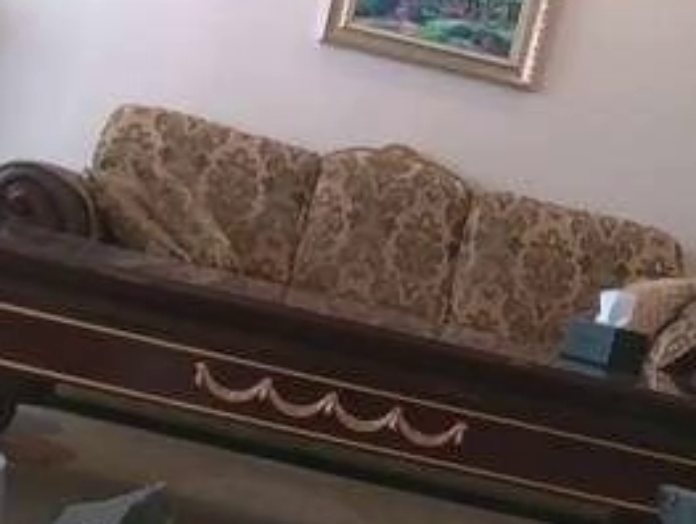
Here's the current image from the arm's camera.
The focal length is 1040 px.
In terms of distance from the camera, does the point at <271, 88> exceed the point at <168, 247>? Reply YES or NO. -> YES
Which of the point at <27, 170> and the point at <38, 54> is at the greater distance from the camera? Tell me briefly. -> The point at <38, 54> sits farther back.
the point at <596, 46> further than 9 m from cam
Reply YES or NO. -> NO
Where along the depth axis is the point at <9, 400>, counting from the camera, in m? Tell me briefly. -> Somewhere near 2.44 m.
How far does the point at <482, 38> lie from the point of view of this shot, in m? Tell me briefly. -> Close to 3.85 m.
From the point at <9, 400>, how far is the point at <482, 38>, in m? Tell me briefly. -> approx 2.24 m
